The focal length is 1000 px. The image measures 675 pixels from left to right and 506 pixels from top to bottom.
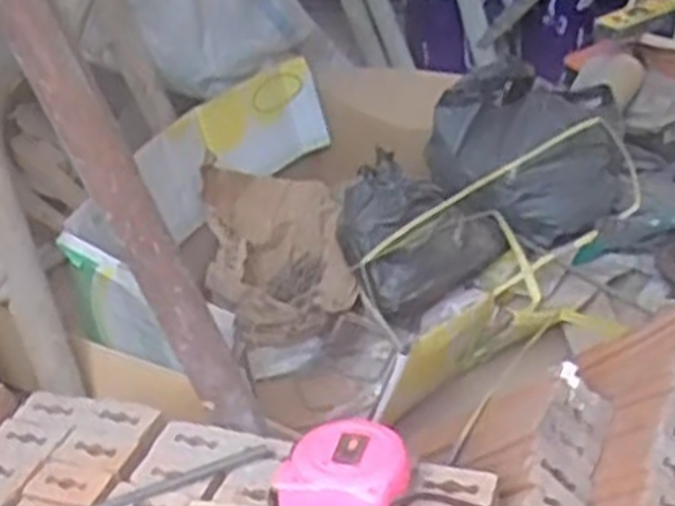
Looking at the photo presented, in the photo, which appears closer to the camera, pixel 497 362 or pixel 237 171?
pixel 497 362

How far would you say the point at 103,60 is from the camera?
4.385 ft

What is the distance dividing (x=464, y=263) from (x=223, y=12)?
452 mm

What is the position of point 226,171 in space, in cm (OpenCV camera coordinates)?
(-15.2, -11.2, 137.0)

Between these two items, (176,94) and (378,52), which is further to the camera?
(378,52)

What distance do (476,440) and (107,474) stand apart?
0.317 metres

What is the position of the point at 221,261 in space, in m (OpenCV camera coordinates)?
(-0.151, 0.012, 1.297)

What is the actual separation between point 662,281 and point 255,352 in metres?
0.495

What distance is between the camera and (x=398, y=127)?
4.862ft

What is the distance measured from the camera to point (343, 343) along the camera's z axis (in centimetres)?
121.6

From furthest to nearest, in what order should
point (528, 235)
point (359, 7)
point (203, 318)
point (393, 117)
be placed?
point (359, 7) > point (393, 117) > point (528, 235) > point (203, 318)

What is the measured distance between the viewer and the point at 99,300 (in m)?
1.086

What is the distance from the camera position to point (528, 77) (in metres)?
1.292

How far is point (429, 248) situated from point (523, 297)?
133 millimetres

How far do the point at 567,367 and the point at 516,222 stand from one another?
16.51 inches

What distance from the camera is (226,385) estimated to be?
0.816m

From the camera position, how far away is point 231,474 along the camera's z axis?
2.511ft

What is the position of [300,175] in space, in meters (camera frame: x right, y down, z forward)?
(-0.054, -0.115, 1.482)

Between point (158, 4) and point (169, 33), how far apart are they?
51 millimetres

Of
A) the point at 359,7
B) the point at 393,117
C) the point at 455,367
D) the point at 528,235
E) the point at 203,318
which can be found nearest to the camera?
the point at 203,318

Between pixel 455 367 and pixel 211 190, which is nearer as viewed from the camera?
pixel 455 367

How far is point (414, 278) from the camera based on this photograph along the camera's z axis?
1221mm

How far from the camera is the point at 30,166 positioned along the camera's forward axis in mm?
1370
